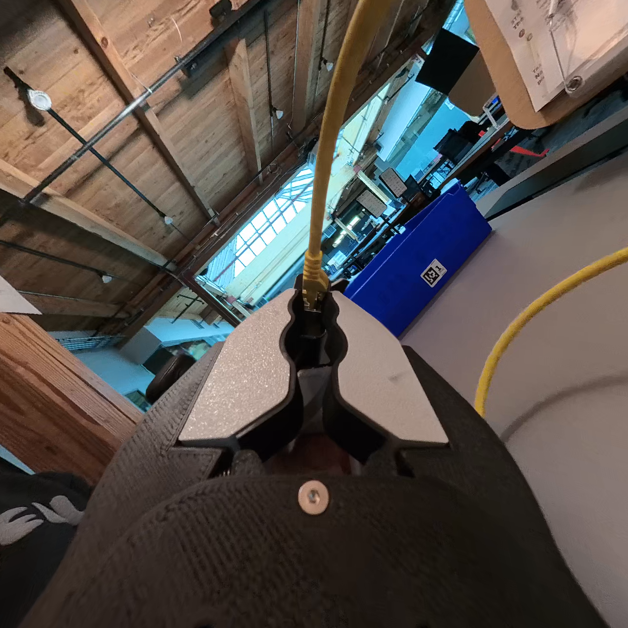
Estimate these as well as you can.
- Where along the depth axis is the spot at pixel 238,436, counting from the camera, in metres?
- 0.064 m
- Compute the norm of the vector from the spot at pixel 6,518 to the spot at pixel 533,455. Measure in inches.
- 15.8 in
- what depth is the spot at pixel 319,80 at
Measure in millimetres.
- 4757 mm
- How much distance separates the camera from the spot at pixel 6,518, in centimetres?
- 22.2 cm
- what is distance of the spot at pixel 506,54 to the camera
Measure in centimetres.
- 31.6 cm
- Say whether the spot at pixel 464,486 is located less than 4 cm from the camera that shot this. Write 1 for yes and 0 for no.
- 0
